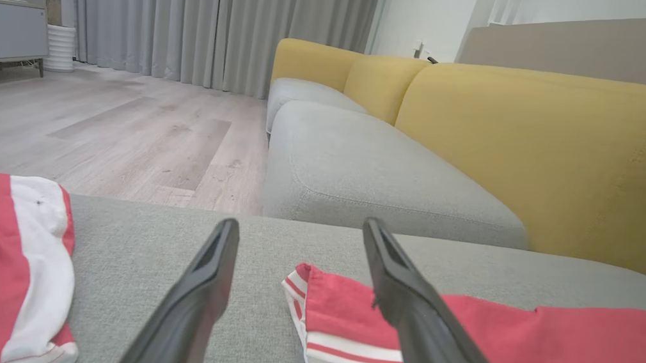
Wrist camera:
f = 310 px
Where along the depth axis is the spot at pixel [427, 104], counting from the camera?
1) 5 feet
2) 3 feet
1) 5 feet
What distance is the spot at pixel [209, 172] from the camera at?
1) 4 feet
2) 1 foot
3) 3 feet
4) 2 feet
1) 4 feet
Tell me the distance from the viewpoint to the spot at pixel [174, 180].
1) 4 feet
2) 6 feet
1) 4 feet
